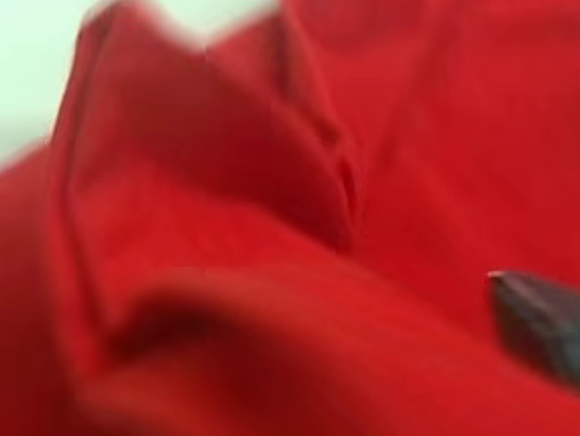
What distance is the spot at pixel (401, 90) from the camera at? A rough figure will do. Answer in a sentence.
The spot at pixel (401, 90) sits about 8 inches away.
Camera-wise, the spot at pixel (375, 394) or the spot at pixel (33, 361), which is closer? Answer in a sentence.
The spot at pixel (375, 394) is closest.
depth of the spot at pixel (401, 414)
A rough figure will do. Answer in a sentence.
Its depth is about 3 inches.
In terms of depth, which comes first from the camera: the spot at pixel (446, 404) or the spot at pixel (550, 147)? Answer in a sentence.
Pretty sure it's the spot at pixel (446, 404).
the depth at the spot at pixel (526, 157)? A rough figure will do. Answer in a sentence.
The depth is 8 inches.
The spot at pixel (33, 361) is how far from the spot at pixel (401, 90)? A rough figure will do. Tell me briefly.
Somewhere around 5 inches.
